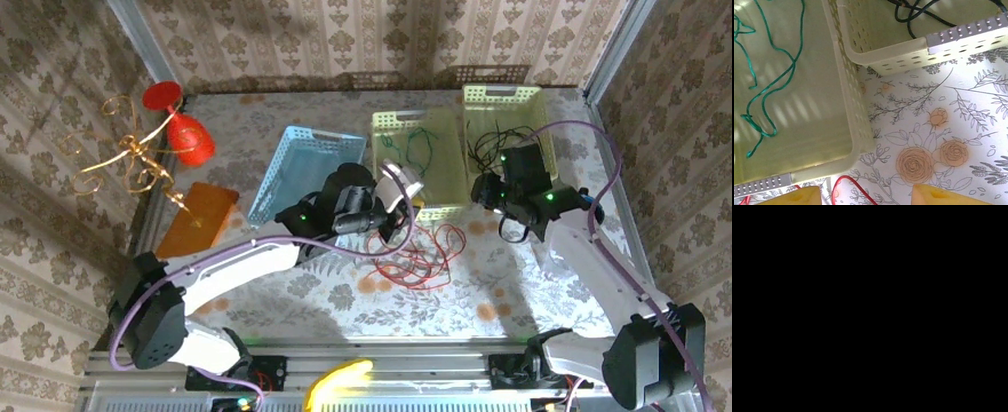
the pale green basket near (x=851, y=117) camera depth: 180 millimeters
the yellow basket near (x=966, y=29) distance from lens: 164 millimeters
shallower of the point at (x=774, y=19) and the point at (x=1001, y=88): the point at (x=1001, y=88)
nearer item, the point at (x=893, y=8) vs the point at (x=1007, y=115): the point at (x=1007, y=115)
depth of the point at (x=986, y=134): 223 millimeters
viewer distance to the point at (x=873, y=198): 243 millimeters
